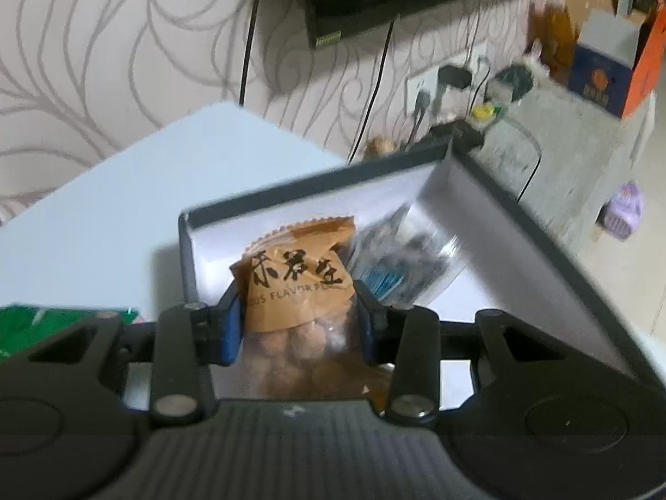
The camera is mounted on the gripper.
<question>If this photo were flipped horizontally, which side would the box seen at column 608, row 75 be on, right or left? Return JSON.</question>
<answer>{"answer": "left"}</answer>
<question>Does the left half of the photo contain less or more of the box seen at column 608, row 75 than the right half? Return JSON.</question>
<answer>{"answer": "less"}</answer>
